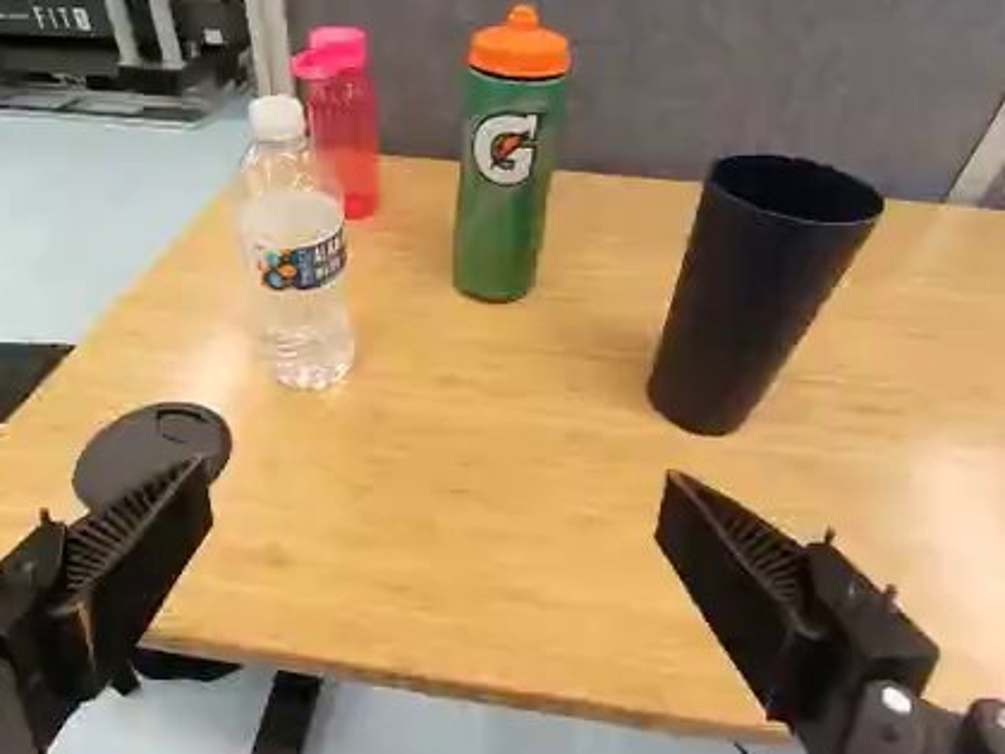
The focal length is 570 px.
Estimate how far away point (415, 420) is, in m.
0.390
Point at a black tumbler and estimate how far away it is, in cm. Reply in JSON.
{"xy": [752, 302], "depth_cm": 31.2}
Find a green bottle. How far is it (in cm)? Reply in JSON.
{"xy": [503, 199], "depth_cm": 42.9}
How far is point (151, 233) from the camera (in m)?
1.893
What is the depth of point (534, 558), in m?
0.316
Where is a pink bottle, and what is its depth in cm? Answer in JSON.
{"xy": [345, 135], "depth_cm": 54.4}
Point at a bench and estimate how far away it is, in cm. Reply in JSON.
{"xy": [436, 551], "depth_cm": 31.8}
